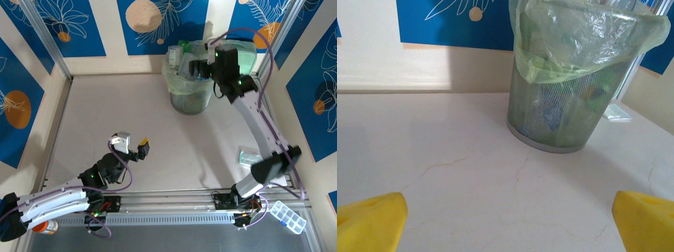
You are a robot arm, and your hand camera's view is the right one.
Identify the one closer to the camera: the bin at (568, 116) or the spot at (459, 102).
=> The bin at (568, 116) sits closer.
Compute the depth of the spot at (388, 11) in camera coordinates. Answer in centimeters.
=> Close to 48.3 cm.
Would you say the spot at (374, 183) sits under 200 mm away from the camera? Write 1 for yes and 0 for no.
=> 0
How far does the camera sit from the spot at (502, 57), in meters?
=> It's 0.641 m away.
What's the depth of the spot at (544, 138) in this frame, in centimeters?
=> Estimated at 43.6 cm.
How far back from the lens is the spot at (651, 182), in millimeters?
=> The camera is 426 mm from the spot at (651, 182).
